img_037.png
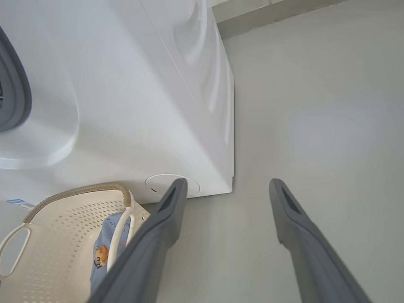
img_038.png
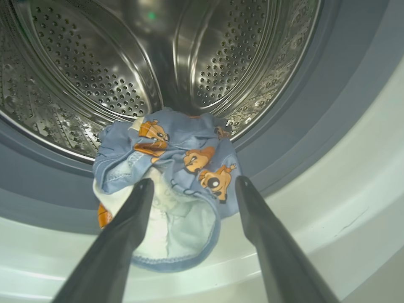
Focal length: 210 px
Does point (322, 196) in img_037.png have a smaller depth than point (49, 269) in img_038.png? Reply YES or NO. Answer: NO.
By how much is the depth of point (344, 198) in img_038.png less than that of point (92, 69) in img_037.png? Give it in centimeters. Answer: 5.7
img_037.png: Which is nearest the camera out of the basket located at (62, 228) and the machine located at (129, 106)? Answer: machine
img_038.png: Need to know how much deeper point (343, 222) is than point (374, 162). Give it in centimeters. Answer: 2.6
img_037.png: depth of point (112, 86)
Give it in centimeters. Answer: 22.7
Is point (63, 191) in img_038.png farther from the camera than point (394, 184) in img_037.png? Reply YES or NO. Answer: NO.
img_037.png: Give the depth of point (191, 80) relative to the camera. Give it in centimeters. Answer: 30.4
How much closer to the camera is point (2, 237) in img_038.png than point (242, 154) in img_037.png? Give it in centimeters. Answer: 34.0
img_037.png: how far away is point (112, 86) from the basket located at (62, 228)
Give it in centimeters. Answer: 42.0
